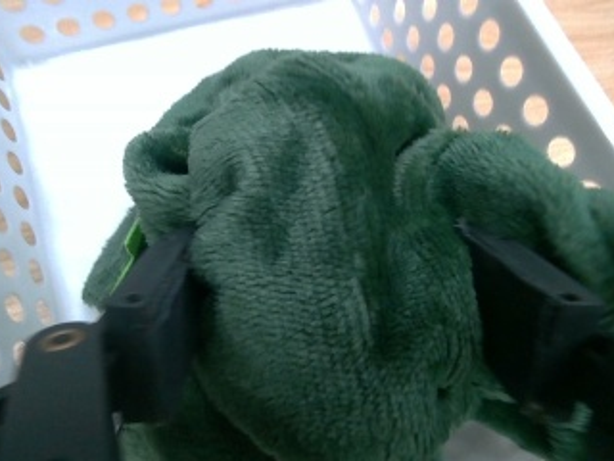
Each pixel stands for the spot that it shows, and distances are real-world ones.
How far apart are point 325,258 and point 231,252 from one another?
18mm

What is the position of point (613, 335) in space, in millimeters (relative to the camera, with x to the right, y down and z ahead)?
(47, 16, 66)

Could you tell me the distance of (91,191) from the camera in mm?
159

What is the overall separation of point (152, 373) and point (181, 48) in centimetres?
16.0

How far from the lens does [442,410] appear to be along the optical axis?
3.06 inches

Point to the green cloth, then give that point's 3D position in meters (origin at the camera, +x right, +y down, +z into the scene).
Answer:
[332, 239], at (0.005, 0.002, 0.076)

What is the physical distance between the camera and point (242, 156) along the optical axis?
80mm

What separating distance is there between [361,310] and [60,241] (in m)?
0.128

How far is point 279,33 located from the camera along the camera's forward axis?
192mm

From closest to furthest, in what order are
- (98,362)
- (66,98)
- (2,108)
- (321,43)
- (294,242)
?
1. (98,362)
2. (294,242)
3. (2,108)
4. (66,98)
5. (321,43)

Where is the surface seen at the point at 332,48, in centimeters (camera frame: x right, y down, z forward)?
(1.2, -8.4, 19.3)

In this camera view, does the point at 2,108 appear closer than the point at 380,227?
No

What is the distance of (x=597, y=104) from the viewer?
0.353 feet

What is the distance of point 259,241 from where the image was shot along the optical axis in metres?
0.078

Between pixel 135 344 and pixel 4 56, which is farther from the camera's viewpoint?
pixel 4 56

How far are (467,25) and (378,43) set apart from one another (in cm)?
5.7

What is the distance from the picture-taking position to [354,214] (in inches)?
3.04

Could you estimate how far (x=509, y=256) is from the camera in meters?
0.079
